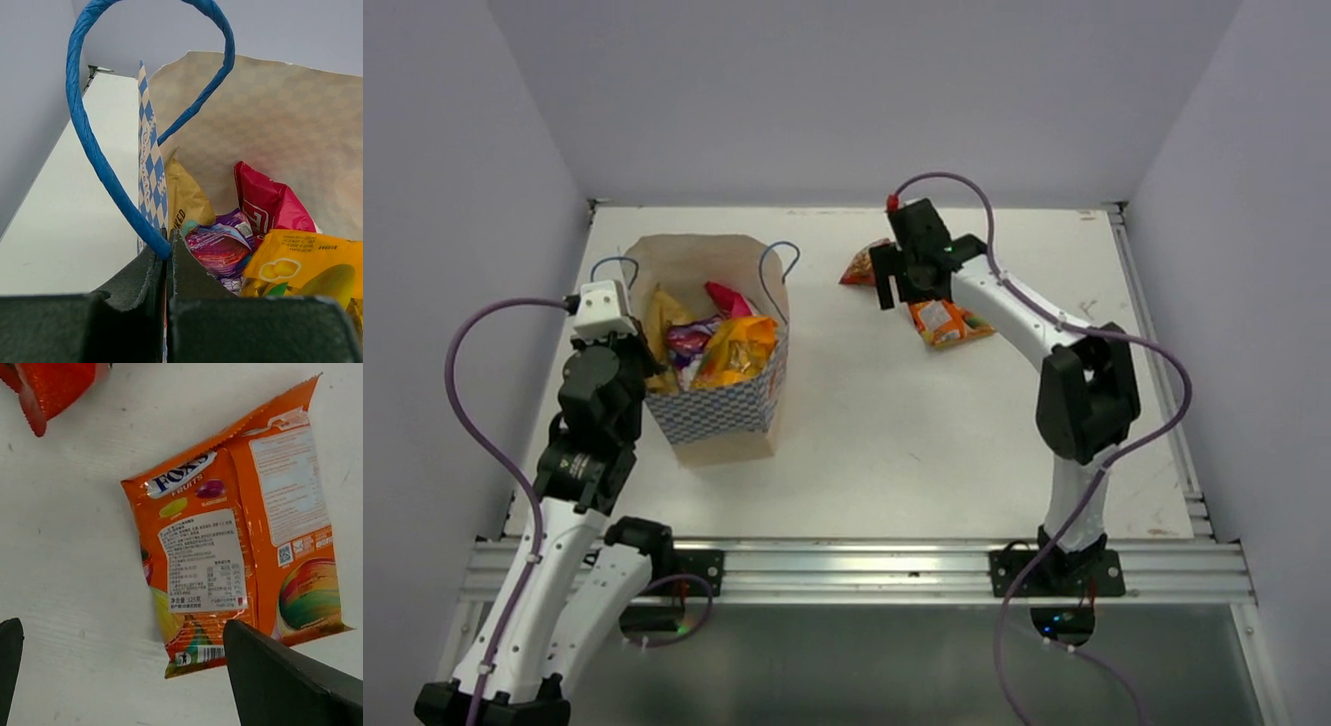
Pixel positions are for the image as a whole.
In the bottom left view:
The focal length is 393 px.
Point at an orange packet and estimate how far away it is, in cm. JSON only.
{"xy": [238, 556], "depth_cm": 22.8}
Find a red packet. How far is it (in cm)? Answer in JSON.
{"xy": [49, 367], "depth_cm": 17.2}
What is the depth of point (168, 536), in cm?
24.3
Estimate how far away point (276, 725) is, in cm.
9.9
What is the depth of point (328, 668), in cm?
9.5
